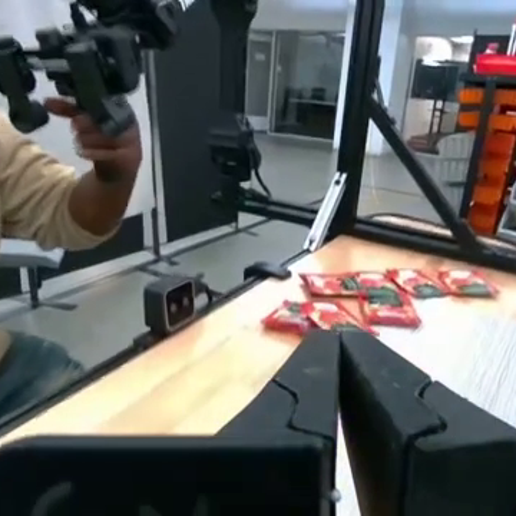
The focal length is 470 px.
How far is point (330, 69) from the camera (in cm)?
381.9
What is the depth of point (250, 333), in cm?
46.1
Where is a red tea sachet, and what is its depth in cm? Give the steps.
Location: (331, 285)
Edges: (304, 285), (357, 285)
Size in the image = 357 − 304 = 53 px
Real size ≈ 6.8 cm
Distance from the camera = focal length × real size / size in the image = 470 × 6.8 / 53 = 60.3 cm
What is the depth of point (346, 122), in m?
0.76
